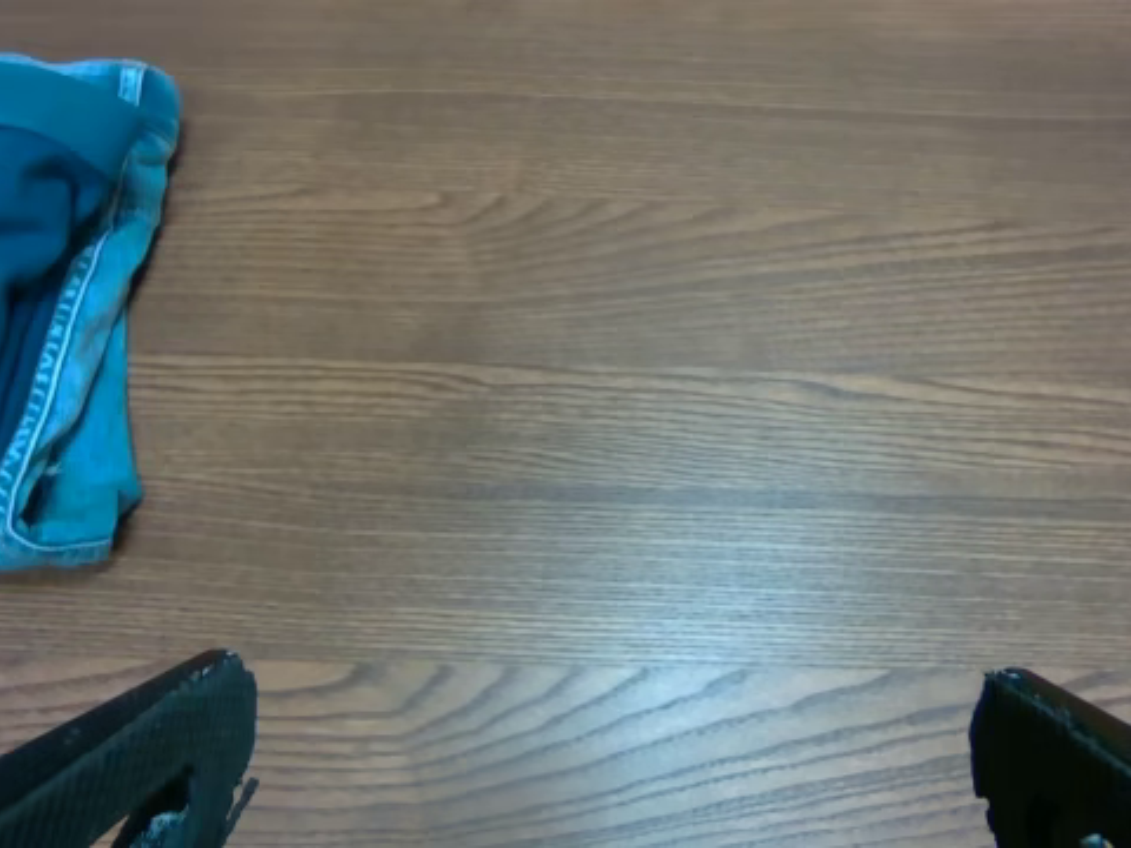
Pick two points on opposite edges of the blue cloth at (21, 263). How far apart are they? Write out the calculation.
Actual size ≈ 24.2 cm
Edge pixels: (21, 57), (21, 566)
Size in pixels = 566 − 57 = 509 px
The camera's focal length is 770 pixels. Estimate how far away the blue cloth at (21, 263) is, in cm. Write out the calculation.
Distance = focal length × actual size / size in pixels = 770 × 24.2 / 509 = 36.6 cm
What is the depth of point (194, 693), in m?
0.083
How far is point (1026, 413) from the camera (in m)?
0.435
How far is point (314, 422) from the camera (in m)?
0.403
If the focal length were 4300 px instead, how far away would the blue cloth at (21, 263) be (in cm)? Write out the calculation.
Distance = focal length × actual size / size in pixels = 4300 × 24.2 / 509 = 204.4 cm
